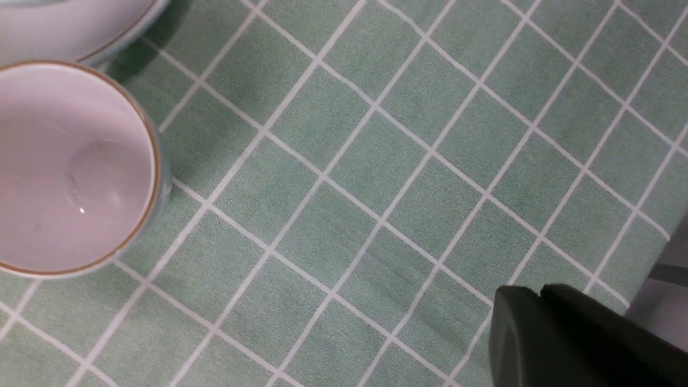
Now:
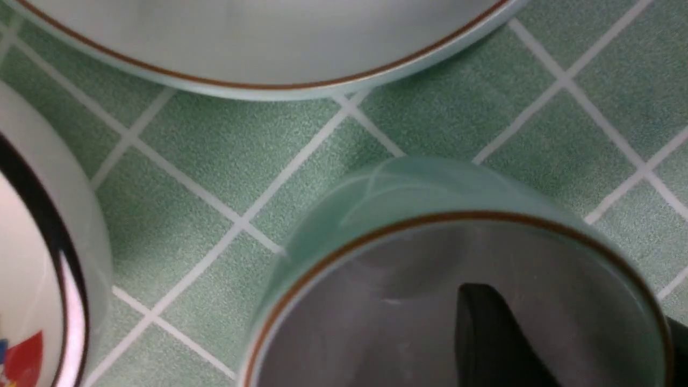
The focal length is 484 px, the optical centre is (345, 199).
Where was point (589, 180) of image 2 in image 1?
[230, 137]
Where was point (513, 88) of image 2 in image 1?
[173, 88]
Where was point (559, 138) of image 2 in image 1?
[206, 114]
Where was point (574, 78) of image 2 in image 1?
[207, 82]
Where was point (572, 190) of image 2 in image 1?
[222, 143]
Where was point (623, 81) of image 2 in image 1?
[235, 82]
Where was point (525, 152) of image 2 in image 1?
[189, 123]
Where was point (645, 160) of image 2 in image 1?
[260, 123]
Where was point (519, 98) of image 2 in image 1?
[178, 93]
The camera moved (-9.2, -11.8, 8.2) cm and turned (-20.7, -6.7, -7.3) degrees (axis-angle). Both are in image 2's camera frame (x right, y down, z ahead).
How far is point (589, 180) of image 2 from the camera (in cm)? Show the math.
Match in image 1: (230, 137)
Lens distortion: small
Corrected for the turn = (230, 137) rotated by (20.7, 6.7, 7.3) degrees = (300, -67)
Disparity in x = 300 − 589 = -289 px
Pixels from centre = 300 − 345 = -45 px
Depth = (focal length × move right − pixels from centre × move ahead) ÷ disparity = (484 × (-9.2) − (-45) × 8.2) ÷ (-289) = (-4452.8 − (-369)) ÷ (-289) = -4083.8 ÷ (-289) = 14.1 cm
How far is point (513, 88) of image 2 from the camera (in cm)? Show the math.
Match in image 1: (173, 88)
Lens distortion: small
Corrected for the turn = (173, 88) rotated by (20.7, 6.7, 7.3) degrees = (240, -136)
Disparity in x = 240 − 513 = -273 px
Pixels from centre = 240 − 345 = -105 px
Depth = (focal length × move right − pixels from centre × move ahead) ÷ disparity = (484 × (-9.2) − (-105) × 8.2) ÷ (-273) = (-4452.8 − (-861)) ÷ (-273) = -3591.8 ÷ (-273) = 13.2 cm
